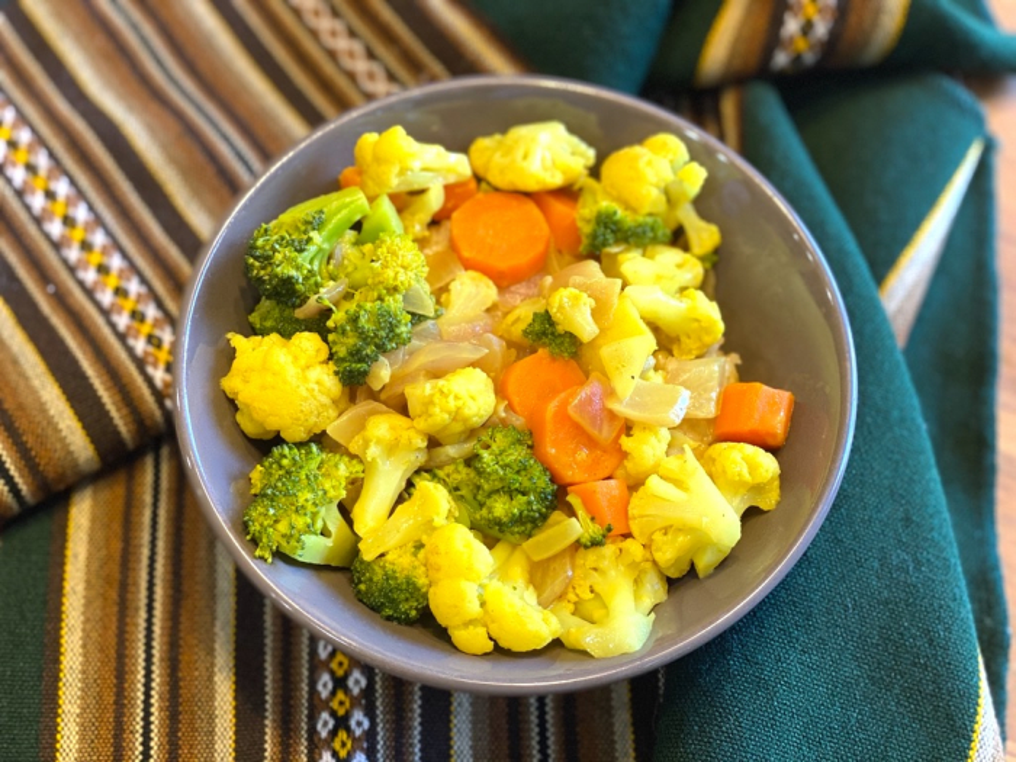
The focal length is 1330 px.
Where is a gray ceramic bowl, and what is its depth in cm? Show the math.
Location: (756, 327)
Endpoints: (176, 396), (849, 362)
Apparent size = sqrt((849 - 176)**2 + (396 - 362)**2) = 674 px
Physical size ~ 18.5 cm
Depth = focal length * physical size / apparent size = 1330 * 18.5 / 674 = 36.5 cm
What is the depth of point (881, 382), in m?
0.404
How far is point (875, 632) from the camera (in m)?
0.376
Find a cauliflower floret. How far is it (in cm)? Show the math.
Location: (484, 595)
Endpoints: (428, 542), (540, 648)
Apparent size = sqrt((540 - 428)**2 + (648 - 542)**2) = 154 px
Physical size ~ 4.0 cm
Depth = focal length * physical size / apparent size = 1330 * 4.0 / 154 = 34.5 cm
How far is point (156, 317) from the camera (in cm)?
41.3
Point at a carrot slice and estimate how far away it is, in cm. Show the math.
Location: (572, 444)
Endpoints: (539, 414), (604, 478)
Apparent size = sqrt((604 - 539)**2 + (478 - 414)**2) = 91 px
Physical size ~ 2.5 cm
Depth = focal length * physical size / apparent size = 1330 * 2.5 / 91 = 36.5 cm
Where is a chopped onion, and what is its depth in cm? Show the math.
Location: (652, 404)
Endpoints: (607, 404), (687, 404)
Apparent size = 687 - 607 = 80 px
Physical size ~ 2.2 cm
Depth = focal length * physical size / apparent size = 1330 * 2.2 / 80 = 36.6 cm
